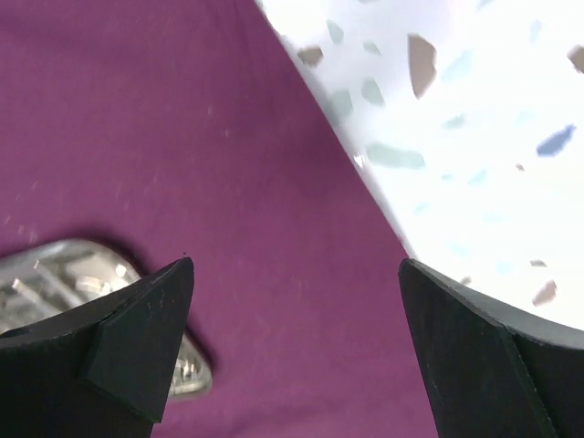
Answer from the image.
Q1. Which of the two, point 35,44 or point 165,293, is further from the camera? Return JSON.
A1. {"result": "point 35,44"}

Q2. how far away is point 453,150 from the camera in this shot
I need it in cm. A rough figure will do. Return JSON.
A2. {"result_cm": 18}

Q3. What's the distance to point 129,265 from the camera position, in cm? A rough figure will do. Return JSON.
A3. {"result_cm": 23}

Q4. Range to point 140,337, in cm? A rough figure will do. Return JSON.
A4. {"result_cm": 10}

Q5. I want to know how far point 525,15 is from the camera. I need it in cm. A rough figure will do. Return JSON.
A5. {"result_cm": 15}

